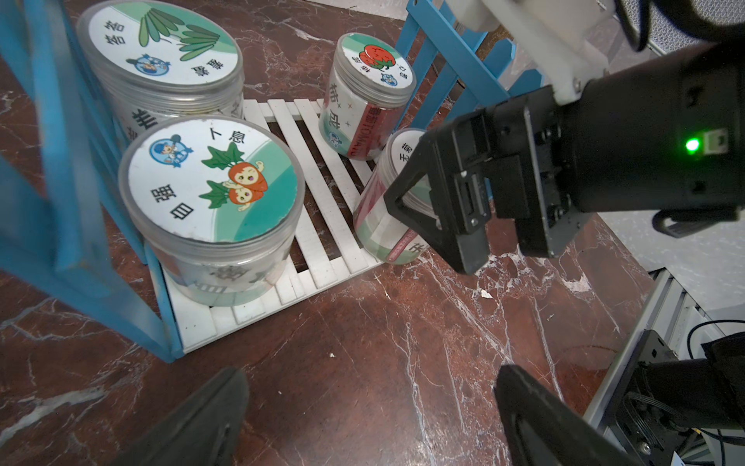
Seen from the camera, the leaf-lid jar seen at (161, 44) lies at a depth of 16 centimeters.
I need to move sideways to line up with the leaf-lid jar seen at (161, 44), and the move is 13 centimeters left.
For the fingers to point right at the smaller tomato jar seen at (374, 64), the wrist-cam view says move up.
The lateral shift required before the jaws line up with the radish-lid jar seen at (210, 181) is 8 centimeters left.
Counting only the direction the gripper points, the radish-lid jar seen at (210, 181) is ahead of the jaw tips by 7 centimeters.
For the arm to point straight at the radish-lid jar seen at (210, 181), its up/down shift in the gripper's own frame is 5 centimeters up.
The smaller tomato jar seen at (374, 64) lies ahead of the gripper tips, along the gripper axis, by 23 centimeters.
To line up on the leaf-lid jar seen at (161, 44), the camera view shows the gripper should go up.
